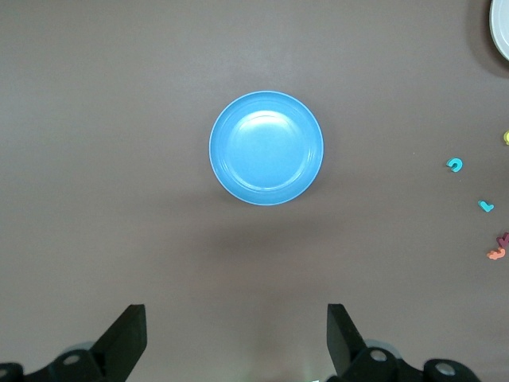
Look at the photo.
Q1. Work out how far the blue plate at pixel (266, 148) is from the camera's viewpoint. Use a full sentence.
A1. Relative to the camera, the blue plate at pixel (266, 148) sits at a depth of 551 mm.

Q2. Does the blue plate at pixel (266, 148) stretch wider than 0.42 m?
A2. No.

